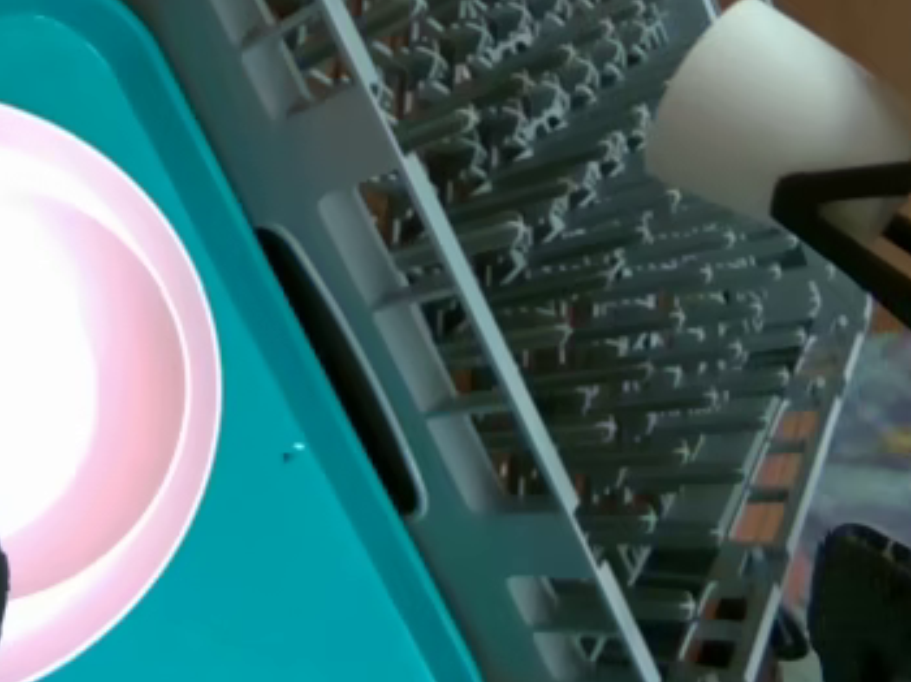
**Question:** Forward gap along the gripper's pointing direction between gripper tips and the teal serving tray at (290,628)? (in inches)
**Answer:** 6.9 inches

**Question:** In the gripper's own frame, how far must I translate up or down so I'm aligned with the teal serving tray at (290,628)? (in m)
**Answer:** 0.219 meters down

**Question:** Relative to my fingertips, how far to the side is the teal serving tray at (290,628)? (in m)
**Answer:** 0.050 meters left

